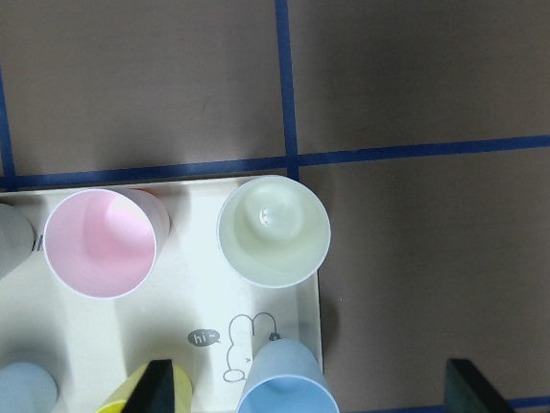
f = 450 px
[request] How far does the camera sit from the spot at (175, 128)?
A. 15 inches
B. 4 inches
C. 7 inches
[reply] A
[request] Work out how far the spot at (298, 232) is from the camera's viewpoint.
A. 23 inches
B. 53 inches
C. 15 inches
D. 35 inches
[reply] C
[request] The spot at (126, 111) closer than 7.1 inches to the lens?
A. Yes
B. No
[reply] B
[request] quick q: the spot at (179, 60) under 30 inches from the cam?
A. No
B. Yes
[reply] B
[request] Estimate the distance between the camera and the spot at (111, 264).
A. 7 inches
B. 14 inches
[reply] B
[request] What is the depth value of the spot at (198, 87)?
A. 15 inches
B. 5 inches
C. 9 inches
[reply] A
